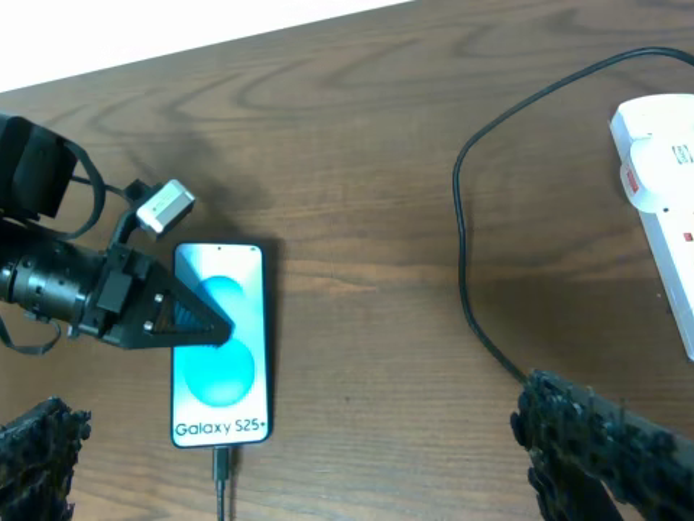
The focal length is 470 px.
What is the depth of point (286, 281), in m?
0.42
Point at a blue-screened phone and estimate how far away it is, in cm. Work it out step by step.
Pixel: (220, 375)
Edges: (221, 243), (221, 445)
Span in the image = 445 - 243 = 202 px
Physical span ~ 15.7 cm
Distance from the camera = focal length * physical span / span in the image = 470 * 15.7 / 202 = 36.5 cm
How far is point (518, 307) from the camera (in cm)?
34.9
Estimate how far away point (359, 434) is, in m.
0.34
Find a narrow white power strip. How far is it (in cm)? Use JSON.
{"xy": [683, 180], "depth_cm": 29.8}
